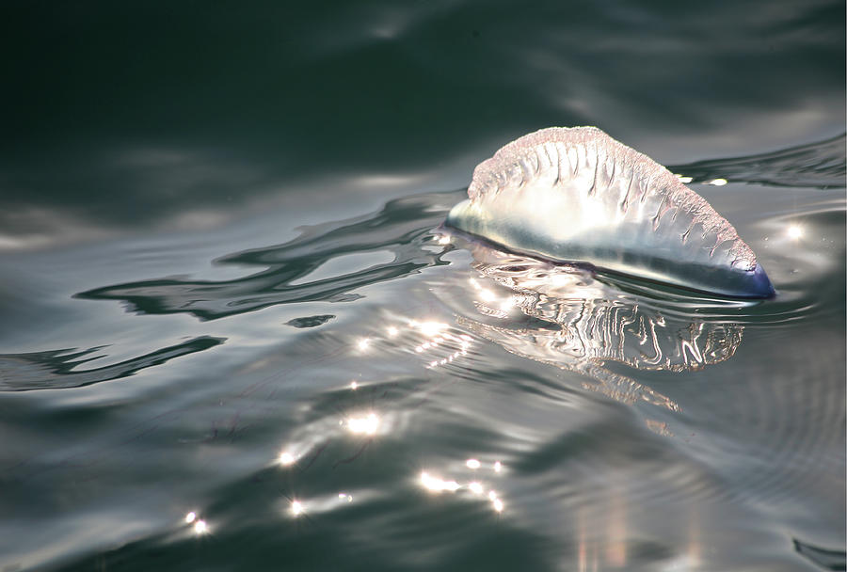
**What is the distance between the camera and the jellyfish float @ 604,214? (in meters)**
0.640 meters

